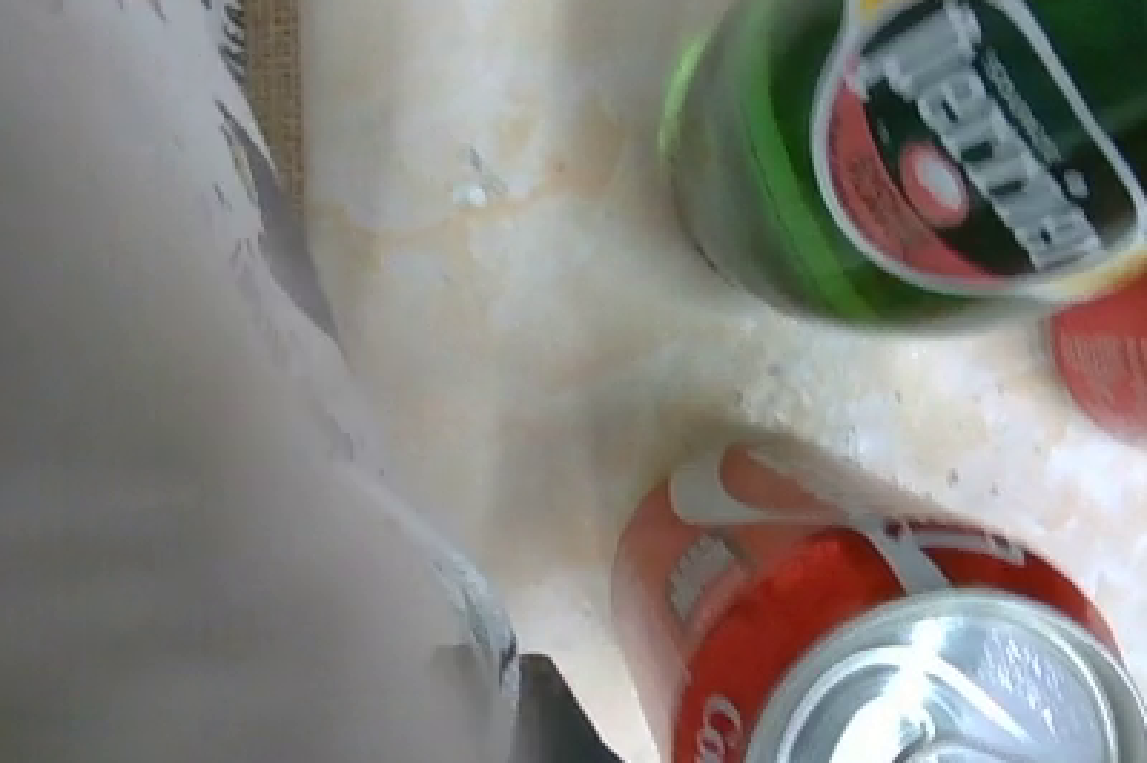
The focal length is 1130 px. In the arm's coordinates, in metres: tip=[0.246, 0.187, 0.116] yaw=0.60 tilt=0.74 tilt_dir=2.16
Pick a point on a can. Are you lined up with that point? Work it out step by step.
Can: at (881, 686)
Spot straight below the gripper: (495, 550)
Error right in the image ~ 0.048 m
Error up in the image ~ 0.001 m
Image right, in the arm's axes = (cos(yaw), sin(yaw)) = (cos(0.60), sin(0.60)) = (0.825, 0.565)
Image up, in the arm's axes = (-sin(yaw), cos(yaw)) = (-0.565, 0.825)
Move = error right * image right + error up * image up = 0.048 * (0.825, 0.565) + 0.001 * (-0.565, 0.825) = (0.039, 0.028) m
New position = tip + move = (0.246, 0.187) + (0.039, 0.028) = (0.285, 0.215) m
Distance to move = sqrt(0.039**2 + 0.028**2) = 0.048 m
Lined up (within 0.02 m)? 0.048 >= 0.02, so no
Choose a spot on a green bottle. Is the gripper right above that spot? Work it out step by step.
Green bottle: at (1033, 61)
Spot straight below the gripper: (495, 550)
Error right in the image ~ 0.051 m
Error up in the image ~ 0.069 m
Image right, in the arm's axes = (cos(yaw), sin(yaw)) = (cos(0.60), sin(0.60)) = (0.825, 0.565)
Image up, in the arm's axes = (-sin(yaw), cos(yaw)) = (-0.565, 0.825)
Move = error right * image right + error up * image up = 0.051 * (0.825, 0.565) + 0.069 * (-0.565, 0.825) = (0.003, 0.086) m
New position = tip + move = (0.246, 0.187) + (0.003, 0.086) = (0.249, 0.273) m
Distance to move = sqrt(0.003**2 + 0.086**2) = 0.086 m
Lined up (within 0.02 m)? 0.086 >= 0.02, so no
